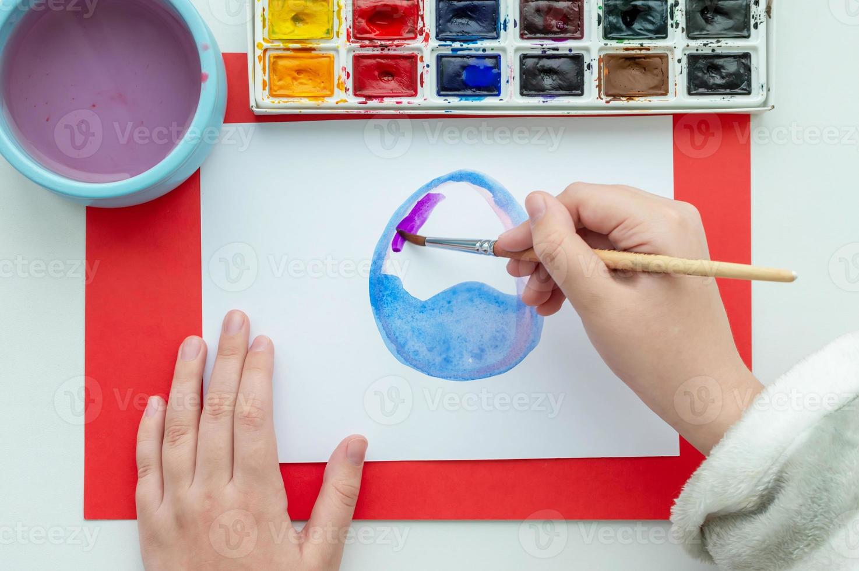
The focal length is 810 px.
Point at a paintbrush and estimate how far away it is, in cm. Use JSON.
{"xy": [620, 261], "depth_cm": 31.4}
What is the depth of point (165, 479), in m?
0.368
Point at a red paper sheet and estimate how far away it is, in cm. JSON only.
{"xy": [388, 491], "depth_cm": 37.4}
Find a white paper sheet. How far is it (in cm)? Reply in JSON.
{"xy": [324, 257], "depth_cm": 37.4}
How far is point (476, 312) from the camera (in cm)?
37.6
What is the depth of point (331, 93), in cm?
36.3
